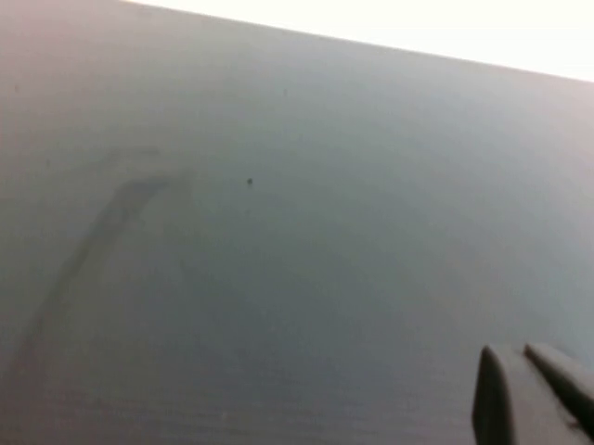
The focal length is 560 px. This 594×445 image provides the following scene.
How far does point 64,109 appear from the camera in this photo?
0.916 feet

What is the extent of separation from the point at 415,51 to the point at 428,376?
13.52 inches

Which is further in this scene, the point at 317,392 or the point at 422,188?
the point at 422,188

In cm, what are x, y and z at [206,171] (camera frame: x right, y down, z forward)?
(-3.8, -2.6, 25.4)

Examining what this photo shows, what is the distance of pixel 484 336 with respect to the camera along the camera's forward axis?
0.195 m

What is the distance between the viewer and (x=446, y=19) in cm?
45.2

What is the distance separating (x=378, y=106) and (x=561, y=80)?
0.203 m

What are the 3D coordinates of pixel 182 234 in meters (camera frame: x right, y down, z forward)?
(-0.041, 0.002, 0.213)

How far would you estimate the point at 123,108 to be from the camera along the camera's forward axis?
0.292 meters

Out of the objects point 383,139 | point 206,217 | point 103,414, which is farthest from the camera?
point 383,139

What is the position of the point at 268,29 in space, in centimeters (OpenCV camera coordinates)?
(-1.6, -15.8, 44.4)

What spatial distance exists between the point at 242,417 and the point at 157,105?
0.653ft

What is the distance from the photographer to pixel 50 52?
1.088 feet

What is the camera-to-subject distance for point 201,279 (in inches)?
7.64

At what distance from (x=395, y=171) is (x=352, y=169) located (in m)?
0.023

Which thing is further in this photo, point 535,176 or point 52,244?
point 535,176

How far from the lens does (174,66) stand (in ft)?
1.155

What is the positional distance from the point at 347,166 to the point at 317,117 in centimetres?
5.6

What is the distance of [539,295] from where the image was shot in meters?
0.219

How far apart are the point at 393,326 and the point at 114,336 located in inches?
3.55

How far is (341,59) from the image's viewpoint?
1.345ft

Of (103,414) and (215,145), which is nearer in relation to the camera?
(103,414)

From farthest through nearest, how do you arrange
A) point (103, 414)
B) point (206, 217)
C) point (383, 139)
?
1. point (383, 139)
2. point (206, 217)
3. point (103, 414)
